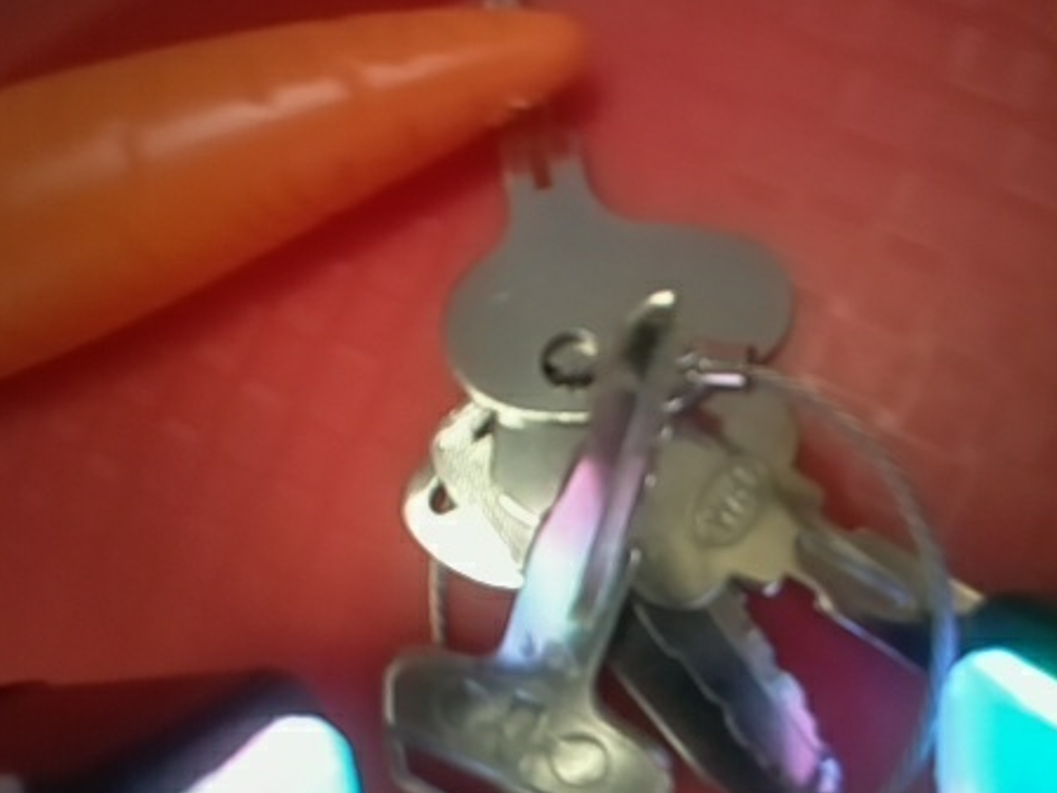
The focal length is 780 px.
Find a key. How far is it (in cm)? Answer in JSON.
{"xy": [601, 325], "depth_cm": 7.7}
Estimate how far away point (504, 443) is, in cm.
7.8
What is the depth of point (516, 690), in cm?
7.5
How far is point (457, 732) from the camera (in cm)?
7.7
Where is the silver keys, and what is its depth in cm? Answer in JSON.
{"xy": [636, 570], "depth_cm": 7.4}
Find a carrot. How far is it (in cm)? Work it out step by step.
Location: (189, 144)
Edges: (186, 46), (270, 250)
Size in the image = sqrt((270 - 186)**2 + (250 - 46)**2) = 221 px
Actual size ~ 2.0 cm
Depth = focal length * actual size / size in the image = 780 * 2.0 / 221 = 7.1 cm
